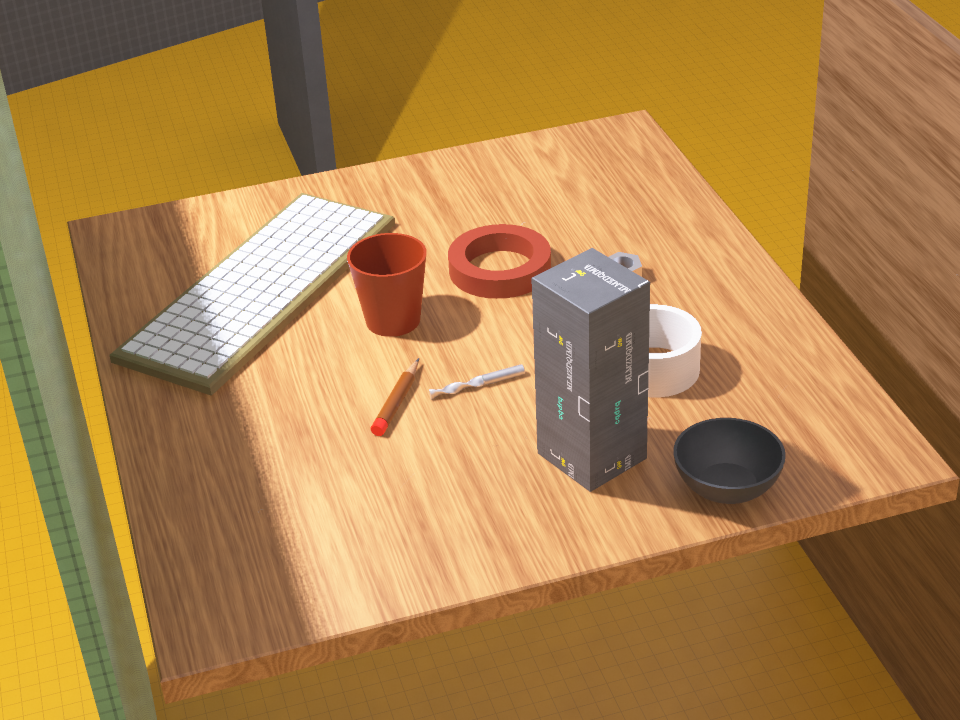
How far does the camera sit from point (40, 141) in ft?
12.335

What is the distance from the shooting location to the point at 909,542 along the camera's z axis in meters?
2.195

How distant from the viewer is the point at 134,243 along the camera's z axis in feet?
6.206

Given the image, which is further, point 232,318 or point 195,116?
point 195,116

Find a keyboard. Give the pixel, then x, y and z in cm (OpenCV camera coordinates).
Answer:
(250, 294), at (-24.8, -7.1, 176.5)

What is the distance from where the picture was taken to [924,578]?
7.136 feet

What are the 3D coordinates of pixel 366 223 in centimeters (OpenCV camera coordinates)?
(-13.0, -15.6, 187.1)

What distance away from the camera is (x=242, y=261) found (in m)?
1.823

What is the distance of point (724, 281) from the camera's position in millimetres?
1773

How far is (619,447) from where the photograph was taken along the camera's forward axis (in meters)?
1.503

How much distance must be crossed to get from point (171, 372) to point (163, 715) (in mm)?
863

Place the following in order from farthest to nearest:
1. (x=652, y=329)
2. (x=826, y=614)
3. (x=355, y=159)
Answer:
(x=355, y=159) > (x=826, y=614) > (x=652, y=329)

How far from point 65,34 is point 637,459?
2.830m

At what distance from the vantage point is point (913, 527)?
85.59 inches

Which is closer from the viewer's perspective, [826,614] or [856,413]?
[856,413]

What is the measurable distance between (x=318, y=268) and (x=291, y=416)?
0.240m

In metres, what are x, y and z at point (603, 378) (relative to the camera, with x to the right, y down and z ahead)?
(0.109, 0.016, 1.440)

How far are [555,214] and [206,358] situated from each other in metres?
0.463

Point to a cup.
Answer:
[391,293]
